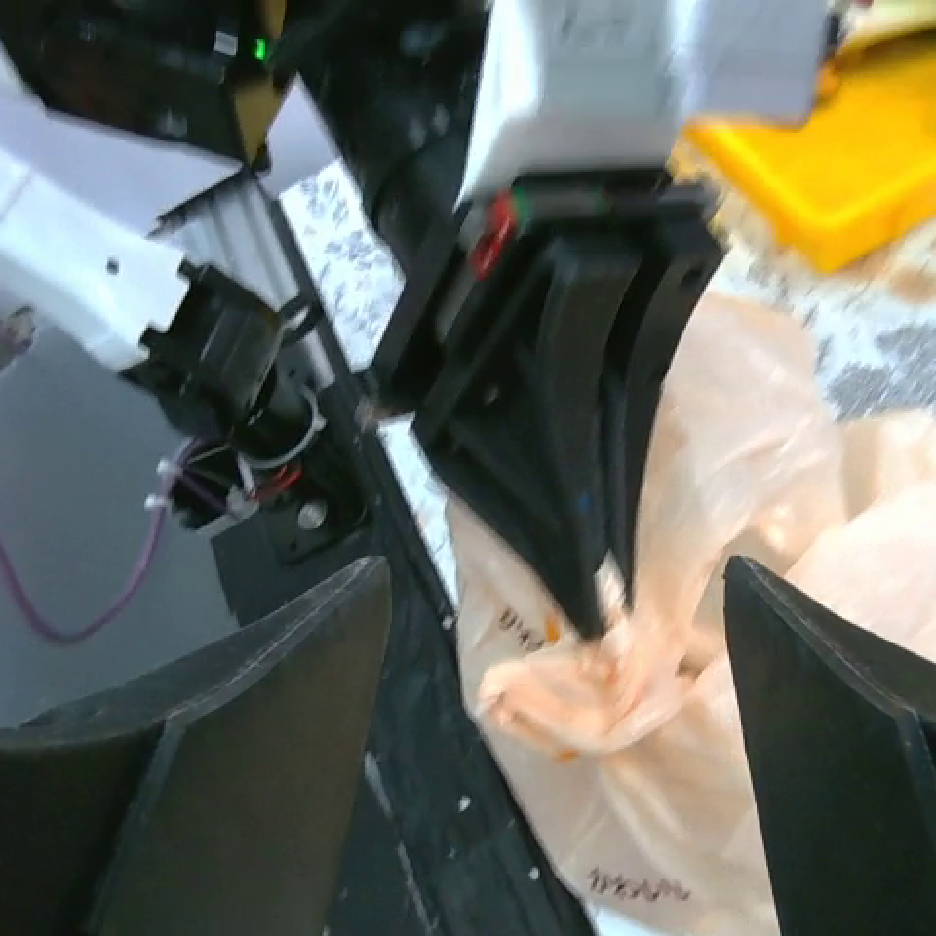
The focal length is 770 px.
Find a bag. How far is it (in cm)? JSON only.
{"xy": [615, 741], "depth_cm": 21.5}
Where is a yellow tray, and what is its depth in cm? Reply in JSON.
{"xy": [919, 127], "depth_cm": 52.9}
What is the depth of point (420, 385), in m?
0.223
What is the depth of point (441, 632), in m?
0.457
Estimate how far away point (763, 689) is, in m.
0.120
